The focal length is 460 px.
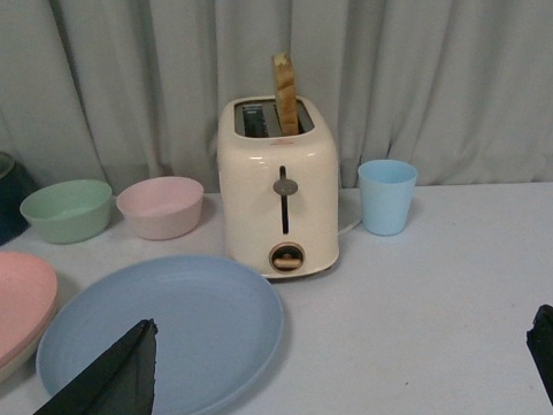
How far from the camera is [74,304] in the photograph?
1.563ft

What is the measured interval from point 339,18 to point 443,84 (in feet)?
0.577

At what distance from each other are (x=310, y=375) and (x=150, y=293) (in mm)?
212

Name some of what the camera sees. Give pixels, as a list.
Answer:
- blue plate (162, 335)

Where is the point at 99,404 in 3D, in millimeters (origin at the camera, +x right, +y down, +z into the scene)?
(-29, 32, 74)

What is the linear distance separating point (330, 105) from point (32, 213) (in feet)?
1.439

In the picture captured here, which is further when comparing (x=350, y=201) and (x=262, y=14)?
(x=350, y=201)

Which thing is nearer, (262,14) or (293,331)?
(293,331)

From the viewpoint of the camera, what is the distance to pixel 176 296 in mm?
517

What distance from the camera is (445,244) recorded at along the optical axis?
23.40 inches

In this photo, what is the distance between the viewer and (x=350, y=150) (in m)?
0.691

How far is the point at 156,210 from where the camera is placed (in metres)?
0.685

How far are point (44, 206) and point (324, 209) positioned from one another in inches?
16.70

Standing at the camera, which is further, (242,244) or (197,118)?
(197,118)

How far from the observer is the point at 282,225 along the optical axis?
48.7 cm

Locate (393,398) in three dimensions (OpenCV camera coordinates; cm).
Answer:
(10.2, 16.6, 39.0)

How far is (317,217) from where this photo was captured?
1.616 feet

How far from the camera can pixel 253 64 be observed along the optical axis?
620 millimetres
